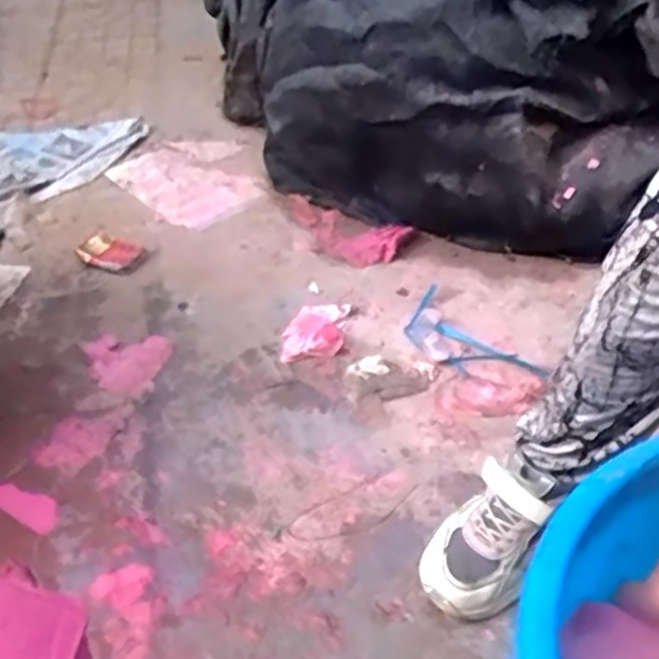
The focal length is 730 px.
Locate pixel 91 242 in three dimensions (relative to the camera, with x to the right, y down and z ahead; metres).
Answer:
(-0.360, -0.125, 1.165)

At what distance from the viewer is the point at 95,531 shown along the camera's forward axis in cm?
78.1

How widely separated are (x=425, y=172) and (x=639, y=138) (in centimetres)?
32.1

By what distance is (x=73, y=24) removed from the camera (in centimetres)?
194.6

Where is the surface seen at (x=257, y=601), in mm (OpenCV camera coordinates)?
(-71, 272, 701)

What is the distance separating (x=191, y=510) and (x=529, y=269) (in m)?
0.62

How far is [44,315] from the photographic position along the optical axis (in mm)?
1066

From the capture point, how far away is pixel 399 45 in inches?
41.28

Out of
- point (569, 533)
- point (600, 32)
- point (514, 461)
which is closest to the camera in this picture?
point (569, 533)

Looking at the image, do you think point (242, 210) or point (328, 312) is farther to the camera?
point (242, 210)

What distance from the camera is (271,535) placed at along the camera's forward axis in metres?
0.76

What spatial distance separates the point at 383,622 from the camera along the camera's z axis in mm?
677

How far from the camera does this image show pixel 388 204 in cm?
118.7

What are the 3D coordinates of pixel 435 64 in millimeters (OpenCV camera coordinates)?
(147, -354, 1043)

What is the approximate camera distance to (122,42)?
1.87 meters

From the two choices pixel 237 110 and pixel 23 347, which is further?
pixel 237 110

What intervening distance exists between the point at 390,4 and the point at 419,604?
0.79 meters

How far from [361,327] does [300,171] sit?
34.8cm

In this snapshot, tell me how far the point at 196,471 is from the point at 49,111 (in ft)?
3.27

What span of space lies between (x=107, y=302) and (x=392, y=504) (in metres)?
0.53

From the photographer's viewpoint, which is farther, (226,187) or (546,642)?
(226,187)

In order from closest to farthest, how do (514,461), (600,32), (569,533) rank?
(569,533)
(514,461)
(600,32)

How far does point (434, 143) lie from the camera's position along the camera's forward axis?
108.6 cm
